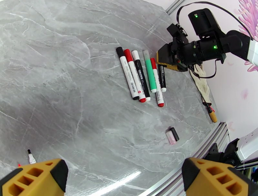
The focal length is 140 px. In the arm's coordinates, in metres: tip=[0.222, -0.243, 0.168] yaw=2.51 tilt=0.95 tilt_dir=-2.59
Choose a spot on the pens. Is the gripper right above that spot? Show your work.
Pens: at (136, 77)
Spot straight below the gripper: (84, 157)
Gap right in the picture ≈ 0.103 m
Gap up in the picture ≈ 0.184 m
Picture right, in the arm's axes = (cos(yaw), sin(yaw)) = (cos(2.51), sin(2.51)) = (-0.807, 0.590)
Picture up, in the arm's axes = (-sin(yaw), cos(yaw)) = (-0.590, -0.807)
Move = gap right · picture right + gap up · picture up = 0.103 · (-0.807, 0.590) + 0.184 · (-0.590, -0.807) = (-0.192, -0.088) m
New position = tip + move = (0.222, -0.243) + (-0.192, -0.088) = (0.030, -0.331) m
Distance to move = √((-0.192)² + (-0.088)²) = 0.211 m
Lined up (within 0.02 m)? 0.211 ≥ 0.02, so no
